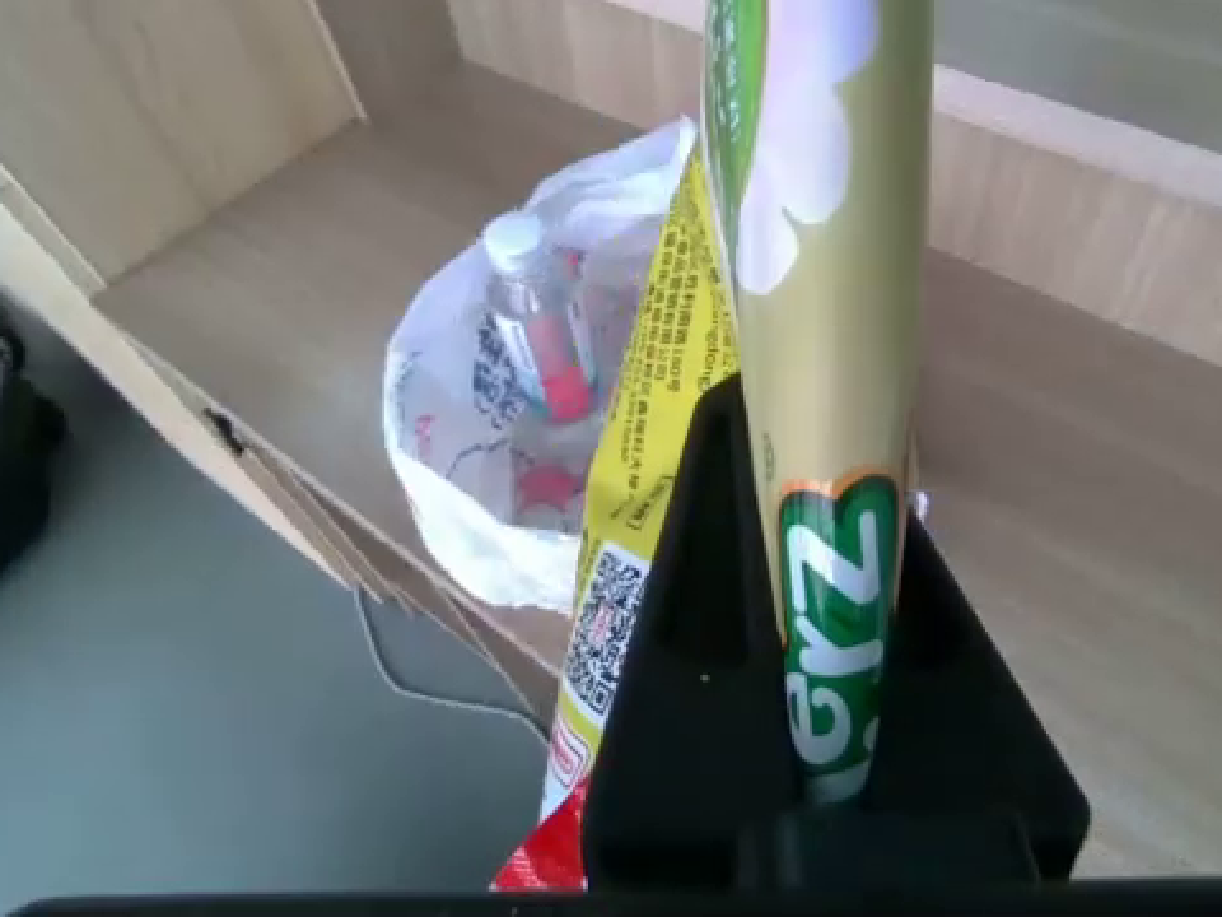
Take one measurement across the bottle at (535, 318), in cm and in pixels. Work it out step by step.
Physical size ≈ 5.5 cm
Endpoints: (499, 329), (580, 306)
Apparent size = √((580 - 499)² + (329 - 306)²) = 84 px
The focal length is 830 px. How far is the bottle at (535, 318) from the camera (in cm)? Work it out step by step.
Depth = focal length × physical size / apparent size = 830 × 5.5 / 84 = 54.3 cm
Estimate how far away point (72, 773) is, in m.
1.21
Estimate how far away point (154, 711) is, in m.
1.25
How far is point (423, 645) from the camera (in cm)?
126.4
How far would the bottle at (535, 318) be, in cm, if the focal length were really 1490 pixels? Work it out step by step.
Depth = focal length × physical size / apparent size = 1490 × 5.5 / 84 = 97.6 cm
